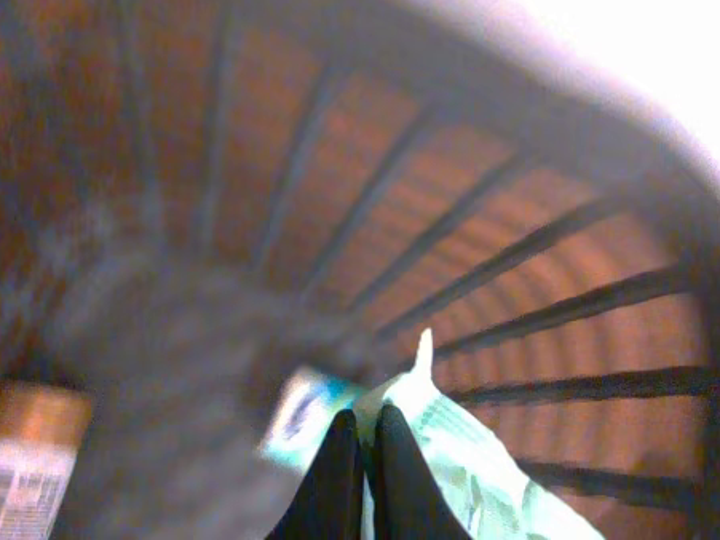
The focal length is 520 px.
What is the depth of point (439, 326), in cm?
31.0
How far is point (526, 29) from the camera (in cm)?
41.5
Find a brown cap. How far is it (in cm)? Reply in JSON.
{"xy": [37, 412], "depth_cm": 27.5}
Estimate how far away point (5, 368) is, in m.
0.30
